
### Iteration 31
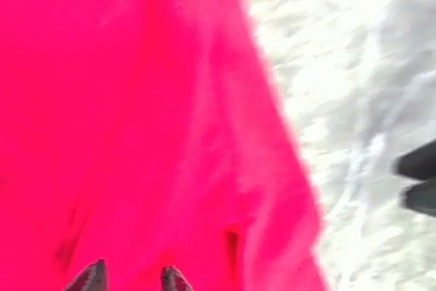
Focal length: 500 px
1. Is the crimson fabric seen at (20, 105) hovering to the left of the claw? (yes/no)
Yes.
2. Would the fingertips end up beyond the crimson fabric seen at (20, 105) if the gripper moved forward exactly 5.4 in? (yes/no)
Yes.

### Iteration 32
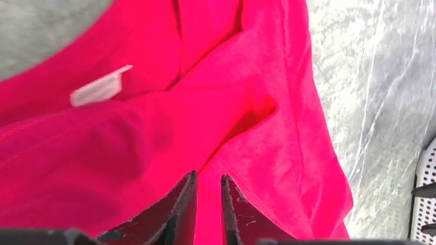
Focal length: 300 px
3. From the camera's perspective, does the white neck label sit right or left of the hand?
Left.
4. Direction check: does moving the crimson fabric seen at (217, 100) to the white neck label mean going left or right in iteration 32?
Left.
